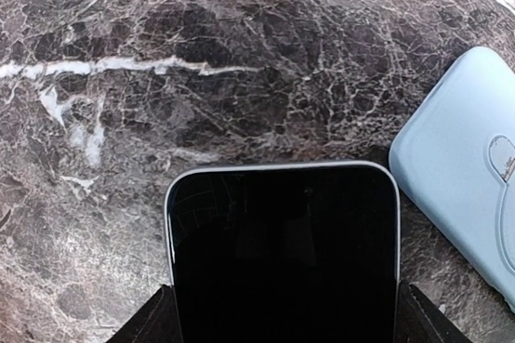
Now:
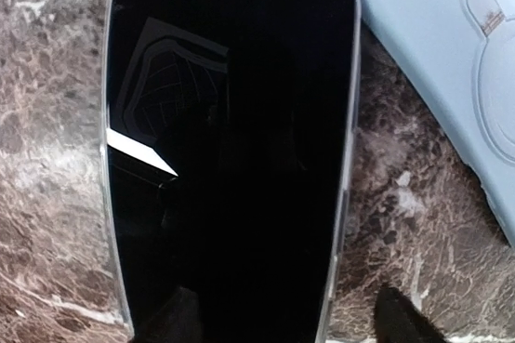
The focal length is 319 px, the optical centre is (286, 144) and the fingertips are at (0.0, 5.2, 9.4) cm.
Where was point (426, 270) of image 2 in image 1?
out of view
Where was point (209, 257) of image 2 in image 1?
out of view
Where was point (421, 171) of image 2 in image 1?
[454, 301]
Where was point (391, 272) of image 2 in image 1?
out of view
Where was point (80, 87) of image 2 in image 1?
[147, 269]
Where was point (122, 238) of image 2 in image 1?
out of view
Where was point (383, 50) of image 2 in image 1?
[419, 211]
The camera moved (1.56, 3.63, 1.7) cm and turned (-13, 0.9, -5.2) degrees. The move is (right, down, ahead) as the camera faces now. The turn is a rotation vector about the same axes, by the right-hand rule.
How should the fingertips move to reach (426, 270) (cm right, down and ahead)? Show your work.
In image 1: out of view, so can't triangulate
Depth ≈ 11.6 cm
Right of the camera ≈ 5.8 cm
Down from the camera ≈ 5.2 cm
Offset = (right, down, depth) - fingertips = (5.8, 5.2, 11.6) - (0.0, 5.2, 9.4) = (5.8, 0.0, 2.2) cm
Would closing now pinch that exact spot? no
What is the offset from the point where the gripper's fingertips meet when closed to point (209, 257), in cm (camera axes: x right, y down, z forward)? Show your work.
In image 1: out of view, so can't triangulate
Depth ≈ 10.0 cm
Right of the camera ≈ -2.5 cm
Down from the camera ≈ 3.8 cm
Offset = (right, down, depth) - fingertips = (-2.5, 3.8, 10.0) - (0.0, 5.2, 9.4) = (-2.5, -1.4, 0.6) cm
Would closing now pinch that exact spot? maybe
